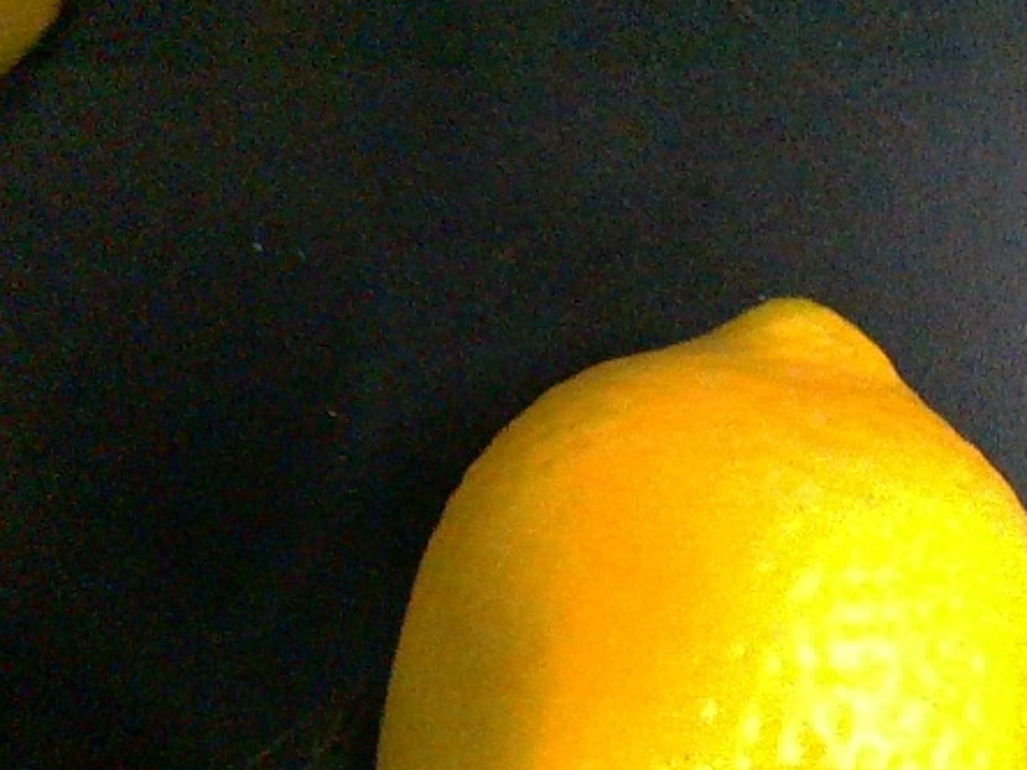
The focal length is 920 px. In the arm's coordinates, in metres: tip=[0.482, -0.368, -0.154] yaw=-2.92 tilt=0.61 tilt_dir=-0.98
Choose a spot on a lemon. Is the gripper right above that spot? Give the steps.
Lemon: pixel (739, 639)
Going straight down, the gripper lands at: (720, 719)
Gap right in the picture ≈ 0.007 m
Gap up in the picture ≈ 0.013 m
Picture right, in the arm's axes = (cos(yaw), sin(yaw)) = (cos(-2.92), sin(-2.92)) = (-0.976, -0.220)
Picture up, in the arm's axes = (-sin(yaw), cos(yaw)) = (0.220, -0.976)
Move = gap right · picture right + gap up · picture up = 0.007 · (-0.976, -0.220) + 0.013 · (0.220, -0.976) = (-0.004, -0.014) m
New position = tip + move = (0.482, -0.368) + (-0.004, -0.014) = (0.478, -0.382) m
Length of the move = √((-0.004)² + (-0.014)²) = 0.015 m
Lined up (within 0.02 m)? 0.015 < 0.02, so yes
